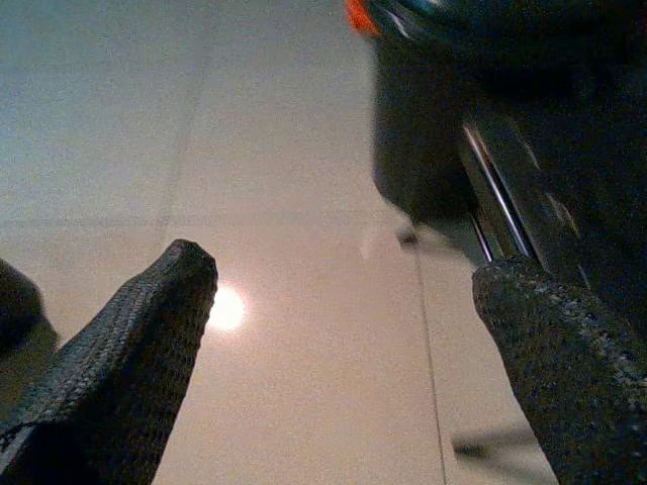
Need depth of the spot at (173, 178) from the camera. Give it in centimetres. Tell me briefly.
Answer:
About 100.9cm from the camera.
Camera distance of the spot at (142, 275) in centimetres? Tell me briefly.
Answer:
8.4cm.
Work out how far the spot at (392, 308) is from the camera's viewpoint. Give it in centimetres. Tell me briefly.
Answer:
82.3cm.
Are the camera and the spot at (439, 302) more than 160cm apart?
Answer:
no
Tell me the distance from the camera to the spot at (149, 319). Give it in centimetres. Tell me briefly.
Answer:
Somewhere near 7.0cm.
